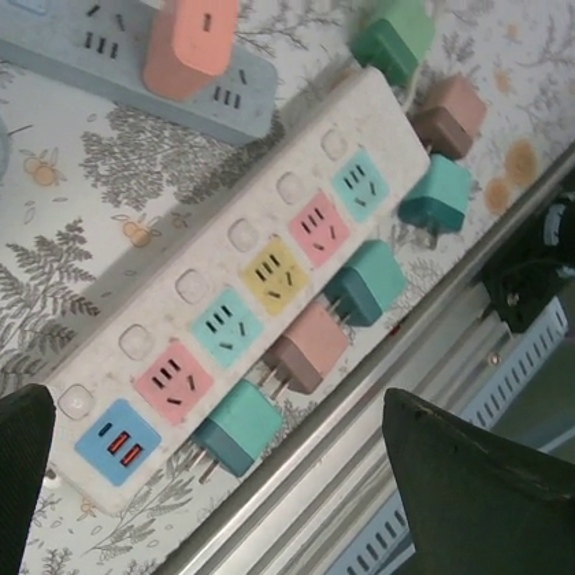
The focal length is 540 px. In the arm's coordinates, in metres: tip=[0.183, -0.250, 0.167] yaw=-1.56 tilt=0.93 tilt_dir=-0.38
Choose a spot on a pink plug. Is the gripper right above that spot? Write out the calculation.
Pink plug: pixel (193, 30)
Spot straight below the gripper: (100, 359)
Error right in the picture ≈ 0.030 m
Error up in the picture ≈ 0.145 m
Picture right, in the arm's axes = (cos(yaw), sin(yaw)) = (cos(-1.56), sin(-1.56)) = (0.011, -1.000)
Picture up, in the arm's axes = (-sin(yaw), cos(yaw)) = (1.000, 0.011)
Move = error right · picture right + error up · picture up = 0.030 · (0.011, -1.000) + 0.145 · (1.000, 0.011) = (0.145, -0.028) m
Target = tip + move = (0.183, -0.250) + (0.145, -0.028) = (0.328, -0.278) m
Length of the move = √(0.145² + (-0.028)²) = 0.148 m
Lined up (within 0.02 m)? 0.148 ≥ 0.02, so no
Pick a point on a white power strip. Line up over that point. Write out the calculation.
White power strip: pixel (148, 377)
Spot straight below the gripper: (100, 359)
Error right in the picture ≈ 0.025 m
Error up in the picture ≈ -0.010 m
Picture right, in the arm's axes = (cos(yaw), sin(yaw)) = (cos(-1.56), sin(-1.56)) = (0.011, -1.000)
Picture up, in the arm's axes = (-sin(yaw), cos(yaw)) = (1.000, 0.011)
Move = error right · picture right + error up · picture up = 0.025 · (0.011, -1.000) + (-0.010) · (1.000, 0.011) = (-0.010, -0.025) m
Target = tip + move = (0.183, -0.250) + (-0.010, -0.025) = (0.173, -0.275) m
Length of the move = √((-0.010)² + (-0.025)²) = 0.027 m
Lined up before moving (within 0.02 m)? 0.027 ≥ 0.02, so no
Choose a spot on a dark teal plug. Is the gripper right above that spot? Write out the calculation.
Dark teal plug: pixel (433, 206)
Spot straight below the gripper: (100, 359)
Error right in the picture ≈ 0.232 m
Error up in the picture ≈ 0.096 m
Picture right, in the arm's axes = (cos(yaw), sin(yaw)) = (cos(-1.56), sin(-1.56)) = (0.011, -1.000)
Picture up, in the arm's axes = (-sin(yaw), cos(yaw)) = (1.000, 0.011)
Move = error right · picture right + error up · picture up = 0.232 · (0.011, -1.000) + 0.096 · (1.000, 0.011) = (0.099, -0.231) m
Target = tip + move = (0.183, -0.250) + (0.099, -0.231) = (0.282, -0.481) m
Length of the move = √(0.099² + (-0.231)²) = 0.251 m
Lined up (within 0.02 m)? 0.251 ≥ 0.02, so no
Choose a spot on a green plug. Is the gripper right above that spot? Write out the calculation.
Green plug: pixel (394, 41)
Spot straight below the gripper: (100, 359)
Error right in the picture ≈ 0.190 m
Error up in the picture ≈ 0.195 m
Picture right, in the arm's axes = (cos(yaw), sin(yaw)) = (cos(-1.56), sin(-1.56)) = (0.011, -1.000)
Picture up, in the arm's axes = (-sin(yaw), cos(yaw)) = (1.000, 0.011)
Move = error right · picture right + error up · picture up = 0.190 · (0.011, -1.000) + 0.195 · (1.000, 0.011) = (0.197, -0.188) m
Target = tip + move = (0.183, -0.250) + (0.197, -0.188) = (0.380, -0.438) m
Length of the move = √(0.197² + (-0.188)²) = 0.272 m
Lined up (within 0.02 m)? 0.272 ≥ 0.02, so no
